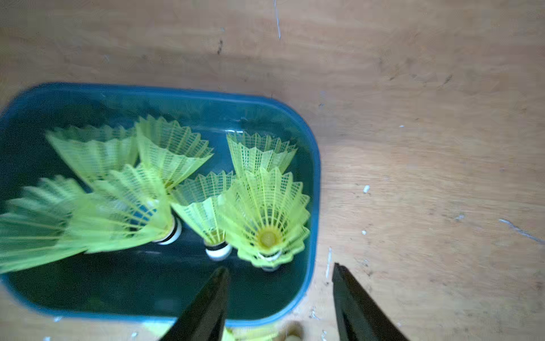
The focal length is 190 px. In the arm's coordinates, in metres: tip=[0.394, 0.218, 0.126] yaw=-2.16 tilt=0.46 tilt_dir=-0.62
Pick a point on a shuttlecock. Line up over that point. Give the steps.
Shuttlecock: pixel (265, 214)
Spot straight below the gripper: (274, 243)
Error right in the image ≈ -0.007 m
Error up in the image ≈ 0.018 m
Image right, in the arm's axes = (cos(yaw), sin(yaw)) = (cos(-2.16), sin(-2.16)) = (-0.556, -0.831)
Image up, in the arm's axes = (-sin(yaw), cos(yaw)) = (0.831, -0.556)
Move = error right × image right + error up × image up = -0.007 × (-0.556, -0.831) + 0.018 × (0.831, -0.556) = (0.019, -0.004) m
New position = tip + move = (0.394, 0.218) + (0.019, -0.004) = (0.413, 0.214) m
Length of the move = √(0.019² + (-0.004)²) = 0.019 m
Already lined up (within 0.02 m)? 0.019 < 0.02, so yes
